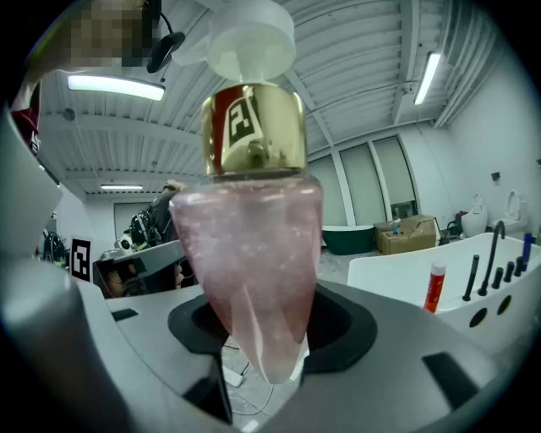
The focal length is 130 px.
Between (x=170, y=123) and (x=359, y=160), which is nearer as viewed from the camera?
(x=170, y=123)

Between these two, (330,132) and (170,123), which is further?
(330,132)

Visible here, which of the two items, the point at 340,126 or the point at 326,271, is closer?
the point at 326,271

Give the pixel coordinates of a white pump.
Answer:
(249,38)

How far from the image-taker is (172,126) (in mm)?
1682

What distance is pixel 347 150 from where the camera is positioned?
10.222ft

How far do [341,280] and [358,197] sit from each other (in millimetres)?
2407

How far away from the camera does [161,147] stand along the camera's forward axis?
2107 mm

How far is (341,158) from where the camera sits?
3234mm

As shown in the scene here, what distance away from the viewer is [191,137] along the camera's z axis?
207.2 centimetres

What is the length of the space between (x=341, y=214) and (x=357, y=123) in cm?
245.5

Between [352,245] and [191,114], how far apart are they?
4063mm

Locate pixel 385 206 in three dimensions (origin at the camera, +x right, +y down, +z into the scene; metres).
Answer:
(2.900, -0.224, 2.601)

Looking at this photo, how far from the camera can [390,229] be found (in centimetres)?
193.7

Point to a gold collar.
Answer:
(255,129)

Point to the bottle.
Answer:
(254, 246)

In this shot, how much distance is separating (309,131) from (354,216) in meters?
2.508

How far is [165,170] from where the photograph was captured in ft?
9.836

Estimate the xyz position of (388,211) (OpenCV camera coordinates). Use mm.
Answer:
(2939, -94, 2553)

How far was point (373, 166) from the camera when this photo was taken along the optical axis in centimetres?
275.3
